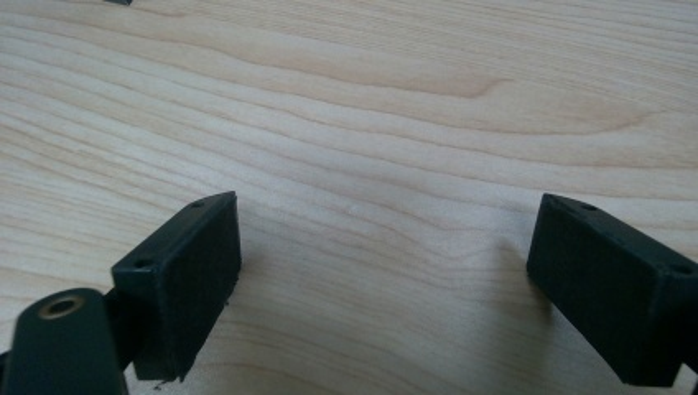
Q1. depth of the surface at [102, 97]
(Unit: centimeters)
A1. About 13.1 cm

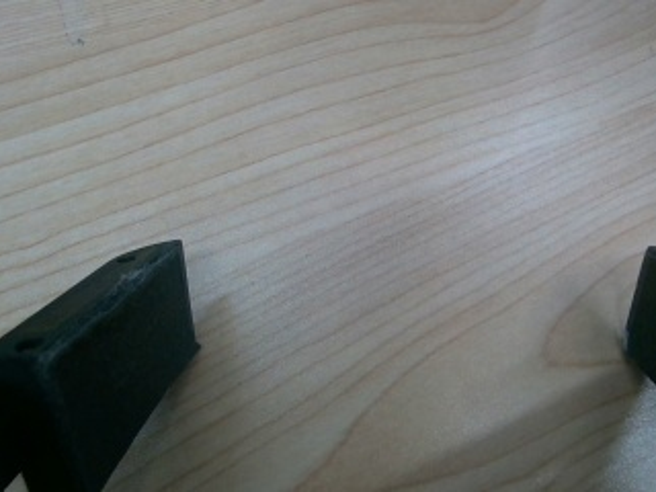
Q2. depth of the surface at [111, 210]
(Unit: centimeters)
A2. About 11.5 cm

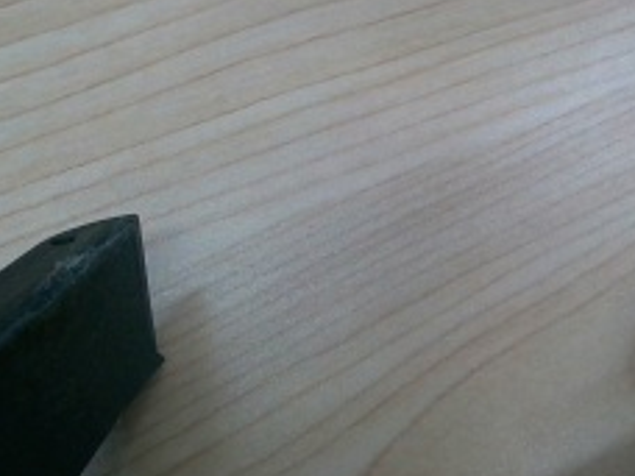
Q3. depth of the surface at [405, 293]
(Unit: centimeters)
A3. About 10.1 cm

